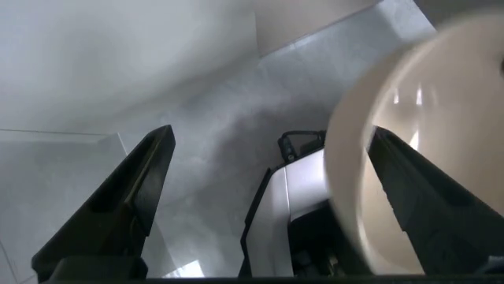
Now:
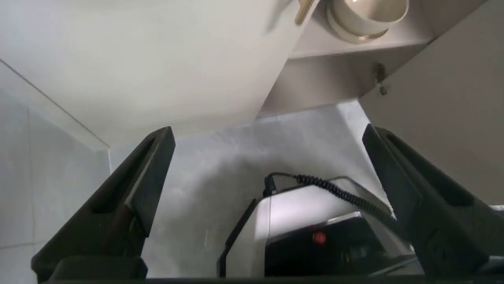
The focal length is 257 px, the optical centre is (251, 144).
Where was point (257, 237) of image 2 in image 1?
[276, 213]
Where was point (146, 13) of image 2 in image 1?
out of view
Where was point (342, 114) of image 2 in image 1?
[387, 15]
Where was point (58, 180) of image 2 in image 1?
[46, 198]
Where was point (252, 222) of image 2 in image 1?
[268, 197]
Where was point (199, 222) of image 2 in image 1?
[226, 187]
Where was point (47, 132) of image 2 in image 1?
[13, 154]
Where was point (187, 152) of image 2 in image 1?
[196, 115]
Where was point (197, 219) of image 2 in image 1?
[223, 185]
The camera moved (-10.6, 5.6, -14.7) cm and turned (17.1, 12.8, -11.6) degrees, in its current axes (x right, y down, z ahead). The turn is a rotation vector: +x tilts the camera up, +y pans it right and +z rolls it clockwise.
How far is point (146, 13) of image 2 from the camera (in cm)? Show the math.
Same point in image 1: out of view, so can't triangulate
Estimated depth ≈ 28.6 cm
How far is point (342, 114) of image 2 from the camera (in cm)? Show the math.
Same point in image 1: (387, 15)
Lens distortion: small
With the camera's turn undone = (387, 15) rotated by (-17.1, -12.8, 11.6) degrees = (325, 126)
Disparity in x = 325 - 342 = -17 px
Pixels from centre = 325 - 251 = 74 px
Depth = (focal length · move right - pixels from centre · move ahead) / disparity = (257 · (-10.6) - 74 · (-14.7)) / (-17) = (-2724.2 - (-1087.8)) / (-17) = -1636.4 / (-17) = 96.3 cm
